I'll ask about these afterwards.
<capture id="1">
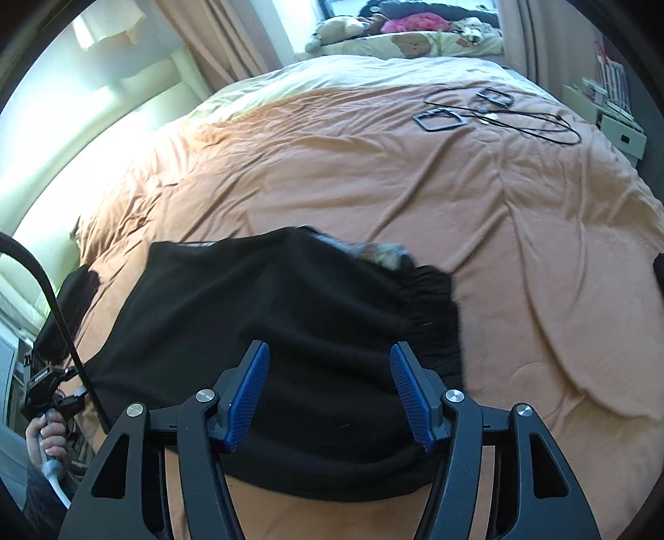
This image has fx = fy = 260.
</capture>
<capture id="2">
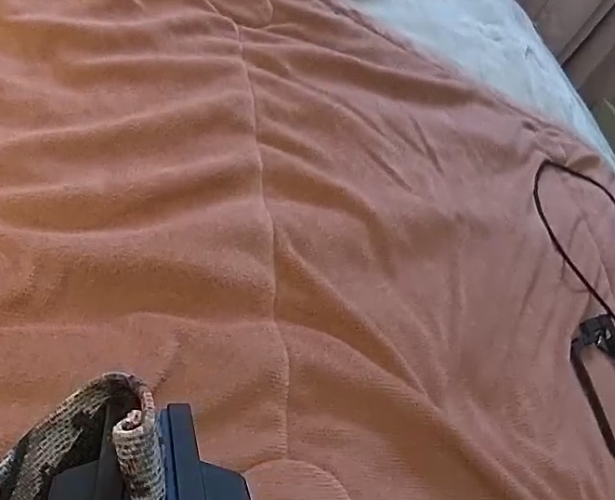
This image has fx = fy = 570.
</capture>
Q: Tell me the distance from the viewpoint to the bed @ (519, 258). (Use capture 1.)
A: Approximately 21.0 centimeters
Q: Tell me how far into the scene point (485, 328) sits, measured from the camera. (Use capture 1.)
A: Approximately 18.6 centimeters
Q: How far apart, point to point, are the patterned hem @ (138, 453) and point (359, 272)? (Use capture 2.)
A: Approximately 21.5 centimeters
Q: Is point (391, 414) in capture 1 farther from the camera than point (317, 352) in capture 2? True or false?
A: False
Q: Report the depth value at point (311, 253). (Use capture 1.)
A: Approximately 23.2 centimeters
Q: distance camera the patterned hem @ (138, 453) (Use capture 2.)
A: Approximately 8.2 centimeters
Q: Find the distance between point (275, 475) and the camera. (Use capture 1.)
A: Approximately 14.1 centimeters
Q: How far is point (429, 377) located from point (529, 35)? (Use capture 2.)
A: Approximately 91.0 centimeters
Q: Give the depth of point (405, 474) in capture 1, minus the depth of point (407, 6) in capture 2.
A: -50.6 centimeters
